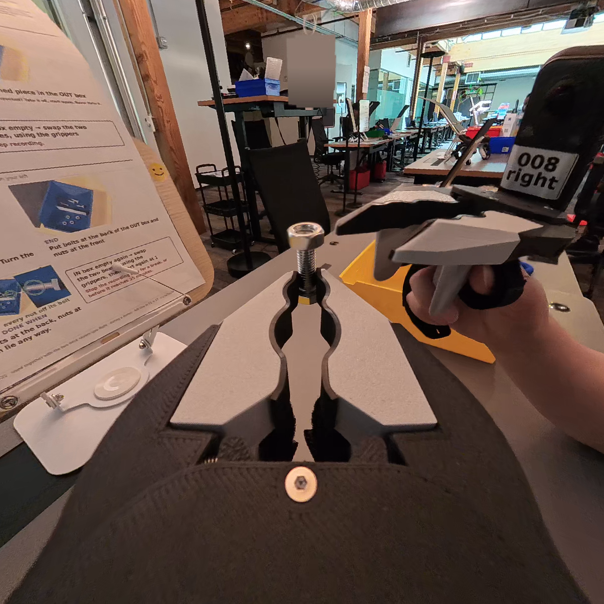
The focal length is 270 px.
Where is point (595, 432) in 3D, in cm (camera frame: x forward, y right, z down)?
(25.7, 28.7, 12.6)

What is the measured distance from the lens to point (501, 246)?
119 millimetres

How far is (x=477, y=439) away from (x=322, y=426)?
0.330m

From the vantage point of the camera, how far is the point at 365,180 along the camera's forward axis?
4.621 meters

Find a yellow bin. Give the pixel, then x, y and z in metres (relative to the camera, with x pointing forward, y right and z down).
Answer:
(370,288), at (0.471, 0.123, -0.025)

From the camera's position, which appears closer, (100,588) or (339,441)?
(100,588)

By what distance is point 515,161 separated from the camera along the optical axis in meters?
0.185

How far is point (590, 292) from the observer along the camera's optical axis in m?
1.685

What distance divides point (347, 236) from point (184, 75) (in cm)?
518.1

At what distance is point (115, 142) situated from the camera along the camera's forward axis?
0.333 m

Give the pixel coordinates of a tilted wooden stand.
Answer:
(178, 210)

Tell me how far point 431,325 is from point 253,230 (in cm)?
276.9

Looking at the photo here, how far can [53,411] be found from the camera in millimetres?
402

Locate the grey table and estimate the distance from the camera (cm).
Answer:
(544,445), 32.8 cm

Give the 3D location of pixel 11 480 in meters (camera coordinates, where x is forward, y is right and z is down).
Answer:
(0.332, -0.340, 0.209)

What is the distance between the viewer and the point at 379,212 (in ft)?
0.467

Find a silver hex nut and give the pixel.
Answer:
[305, 236]

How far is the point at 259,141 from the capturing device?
9.699ft

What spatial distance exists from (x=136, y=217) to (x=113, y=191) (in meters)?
0.035

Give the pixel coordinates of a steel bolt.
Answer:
(305,271)

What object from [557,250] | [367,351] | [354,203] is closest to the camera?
[367,351]

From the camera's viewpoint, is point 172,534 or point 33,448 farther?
point 33,448
